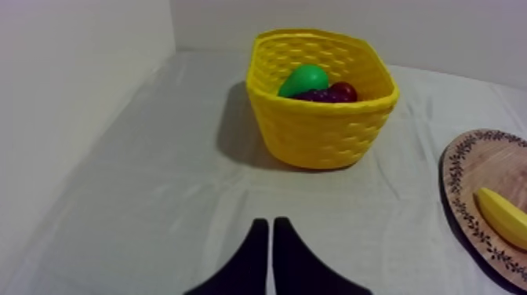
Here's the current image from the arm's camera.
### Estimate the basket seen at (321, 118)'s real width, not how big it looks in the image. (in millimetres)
~170 millimeters

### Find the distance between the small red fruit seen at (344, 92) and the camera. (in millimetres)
~448 millimeters

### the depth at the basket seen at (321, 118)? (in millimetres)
~319 millimeters

